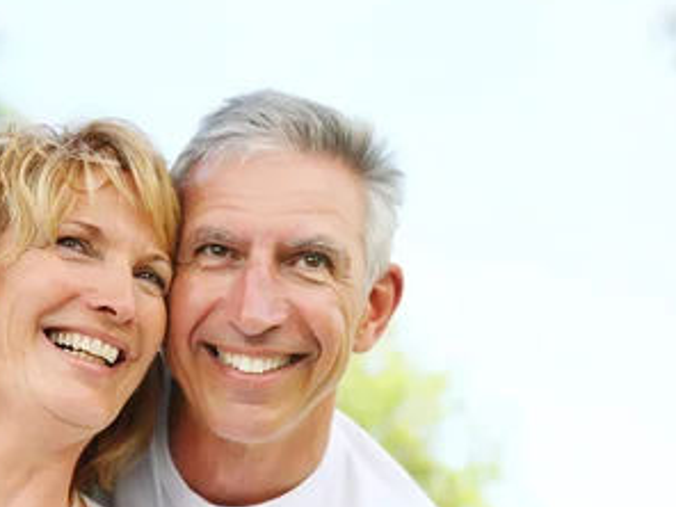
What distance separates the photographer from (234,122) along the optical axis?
2.98 meters

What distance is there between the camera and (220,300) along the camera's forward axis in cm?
275

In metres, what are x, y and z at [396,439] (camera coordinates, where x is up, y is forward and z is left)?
(-1.56, 15.46, -0.49)

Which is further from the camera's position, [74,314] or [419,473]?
[419,473]

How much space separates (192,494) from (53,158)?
0.67m

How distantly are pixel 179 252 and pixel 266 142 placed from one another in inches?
10.5

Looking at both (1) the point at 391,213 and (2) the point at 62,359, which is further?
(1) the point at 391,213

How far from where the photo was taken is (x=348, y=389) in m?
15.9

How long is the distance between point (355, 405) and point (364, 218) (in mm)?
12778

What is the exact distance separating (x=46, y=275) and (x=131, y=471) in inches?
23.3

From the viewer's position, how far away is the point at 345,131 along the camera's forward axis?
302 centimetres

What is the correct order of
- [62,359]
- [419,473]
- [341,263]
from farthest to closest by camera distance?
[419,473]
[341,263]
[62,359]

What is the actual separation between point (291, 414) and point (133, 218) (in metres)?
0.45

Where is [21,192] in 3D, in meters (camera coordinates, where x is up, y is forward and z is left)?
(0.08, 2.53, 0.43)

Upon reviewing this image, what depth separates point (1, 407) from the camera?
252 cm

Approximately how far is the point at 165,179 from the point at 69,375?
35cm

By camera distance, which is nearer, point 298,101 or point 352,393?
point 298,101

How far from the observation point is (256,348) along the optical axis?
2.79m

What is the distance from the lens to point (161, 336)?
104 inches

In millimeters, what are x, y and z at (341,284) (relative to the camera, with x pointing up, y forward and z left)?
(-49, 2923, -5)

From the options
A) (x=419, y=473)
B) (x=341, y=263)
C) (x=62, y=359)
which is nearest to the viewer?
(x=62, y=359)

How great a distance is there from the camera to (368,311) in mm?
3135

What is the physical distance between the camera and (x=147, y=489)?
9.76 ft
